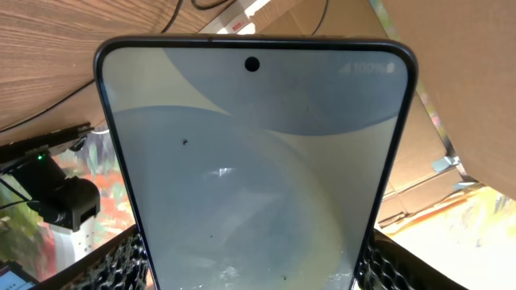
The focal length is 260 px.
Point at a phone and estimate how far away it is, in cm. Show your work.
Position in the image: (256, 120)
Endpoints: (119, 162), (392, 162)
Span in the image = 392 - 119 = 273 px
Actual span ≈ 7.5 cm
Depth = focal length · actual span / span in the image = 260 · 7.5 / 273 = 7.1 cm
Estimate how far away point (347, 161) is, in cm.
7.1
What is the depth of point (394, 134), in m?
0.066
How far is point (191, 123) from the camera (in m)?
0.066
